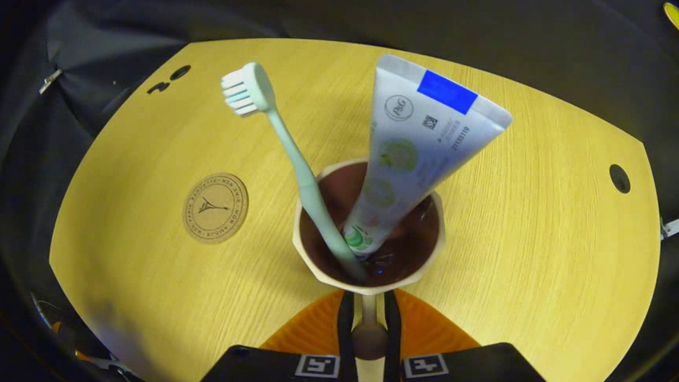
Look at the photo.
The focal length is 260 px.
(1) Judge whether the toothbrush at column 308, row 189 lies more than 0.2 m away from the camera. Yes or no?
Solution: no
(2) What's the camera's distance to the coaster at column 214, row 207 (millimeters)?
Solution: The coaster at column 214, row 207 sits about 262 mm away.
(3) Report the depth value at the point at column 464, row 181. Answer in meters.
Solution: Depth: 0.237 m.
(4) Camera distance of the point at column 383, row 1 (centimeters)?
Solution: Looks like 24.5 cm.
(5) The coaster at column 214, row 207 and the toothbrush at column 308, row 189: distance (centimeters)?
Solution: They're about 19.6 cm apart.
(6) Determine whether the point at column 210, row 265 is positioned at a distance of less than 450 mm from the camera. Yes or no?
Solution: yes
